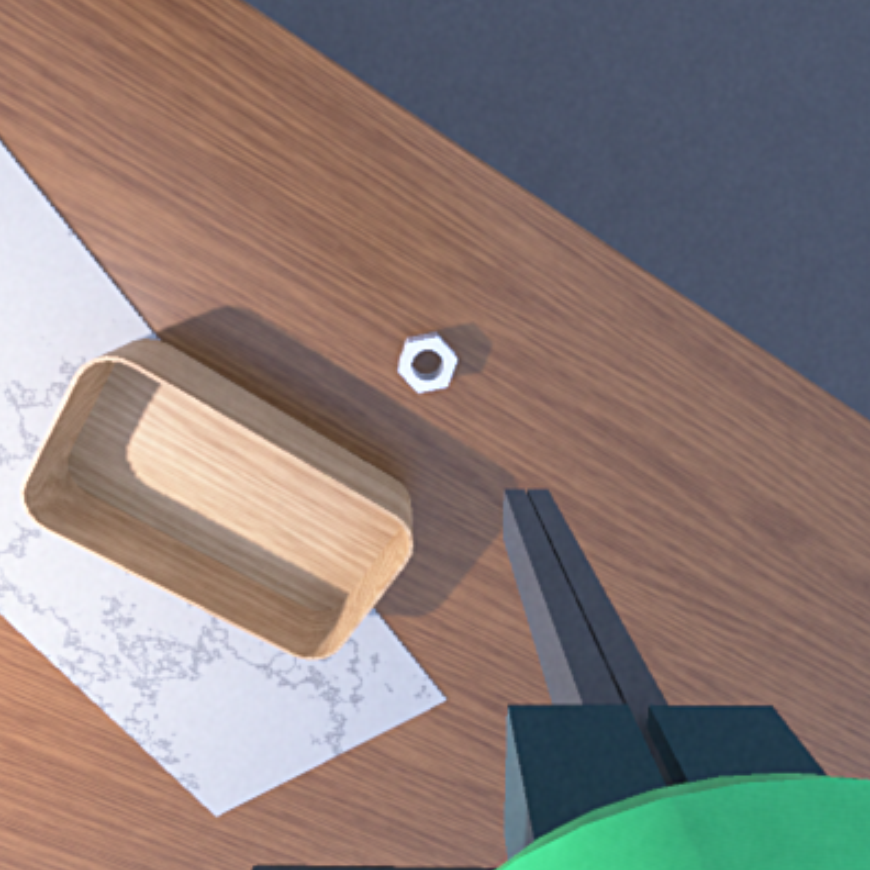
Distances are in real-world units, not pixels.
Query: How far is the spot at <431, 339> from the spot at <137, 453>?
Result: Approx. 212 mm.
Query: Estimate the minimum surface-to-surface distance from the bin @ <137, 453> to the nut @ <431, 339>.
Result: Approx. 64 mm.
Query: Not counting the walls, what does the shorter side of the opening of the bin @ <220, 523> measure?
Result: Approx. 121 mm.
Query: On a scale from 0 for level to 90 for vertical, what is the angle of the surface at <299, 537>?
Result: Approx. 0 deg.
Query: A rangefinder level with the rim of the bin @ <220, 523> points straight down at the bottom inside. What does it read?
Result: Approx. 47 mm.
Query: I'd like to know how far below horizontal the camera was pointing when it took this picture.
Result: Approx. 68 deg.
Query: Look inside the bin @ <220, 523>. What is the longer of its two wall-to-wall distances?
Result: Approx. 217 mm.
